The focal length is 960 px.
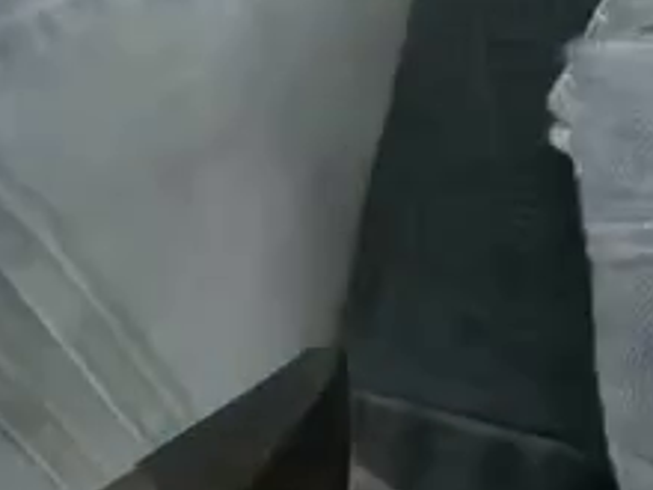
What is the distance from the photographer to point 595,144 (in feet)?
0.389

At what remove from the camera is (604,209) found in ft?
0.385

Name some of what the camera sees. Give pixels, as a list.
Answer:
- dark garment (488, 129)

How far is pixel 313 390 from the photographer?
0.093m

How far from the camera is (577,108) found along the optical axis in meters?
0.120
